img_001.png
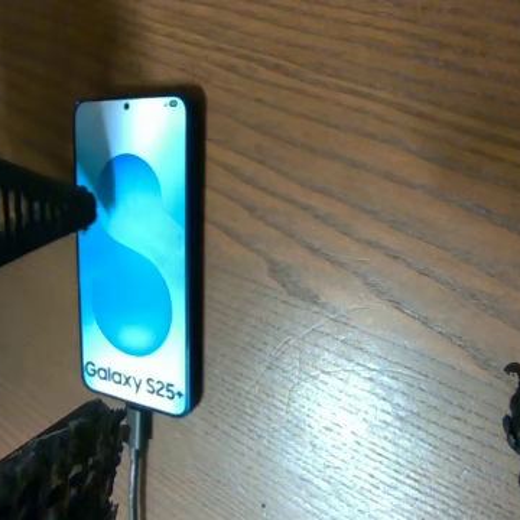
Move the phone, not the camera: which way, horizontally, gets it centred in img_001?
right
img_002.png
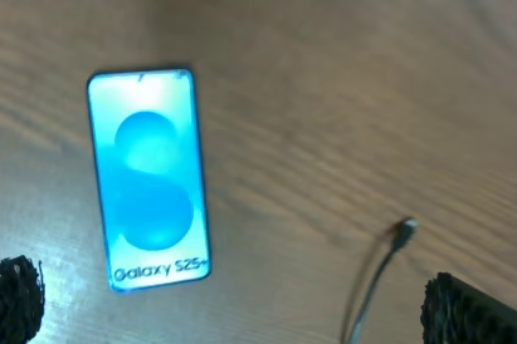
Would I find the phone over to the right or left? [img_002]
left
